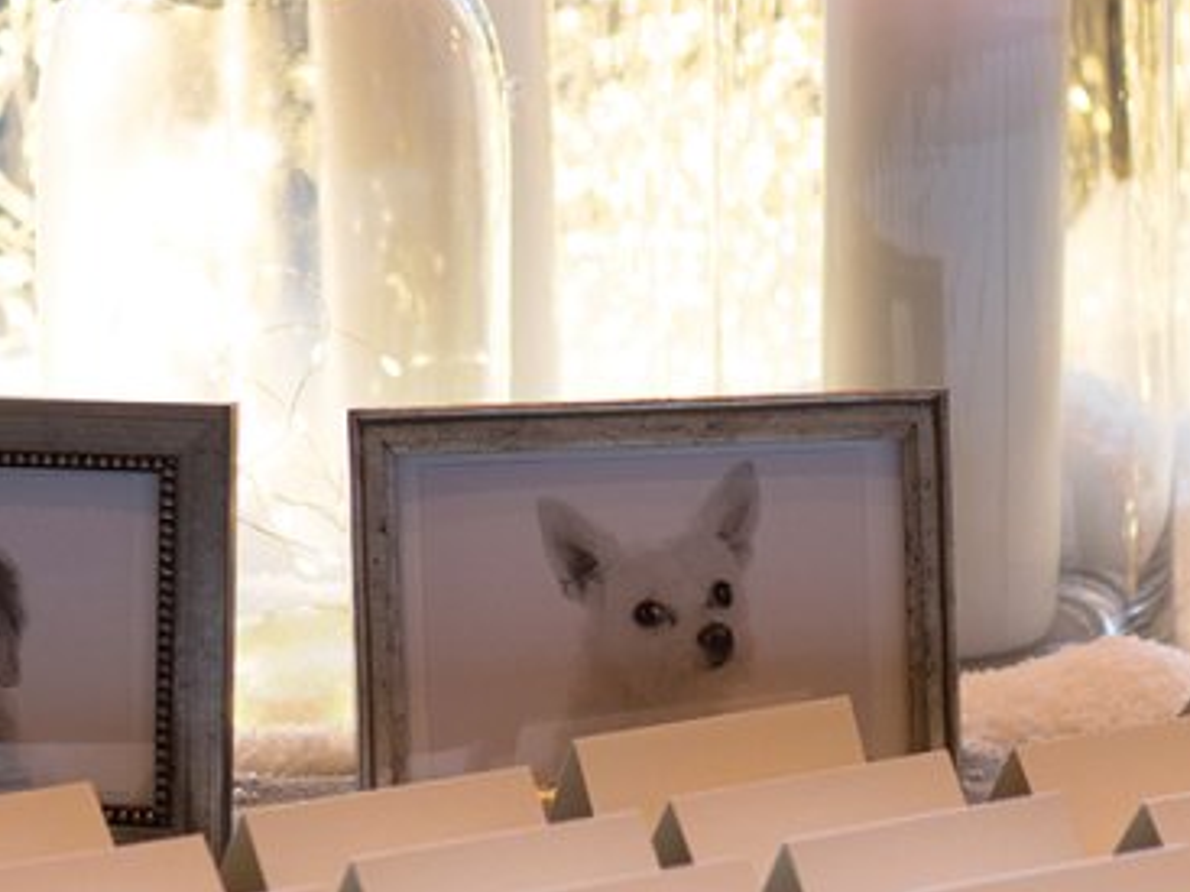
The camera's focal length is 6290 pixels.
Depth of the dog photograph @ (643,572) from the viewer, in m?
That's 1.797 m.
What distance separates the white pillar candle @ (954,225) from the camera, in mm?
Its depth is about 1897 mm.
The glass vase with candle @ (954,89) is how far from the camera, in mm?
About 1891 mm from the camera.
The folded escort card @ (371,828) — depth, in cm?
Approximately 171.6 cm.
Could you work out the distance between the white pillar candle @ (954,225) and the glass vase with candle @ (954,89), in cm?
4.1 cm
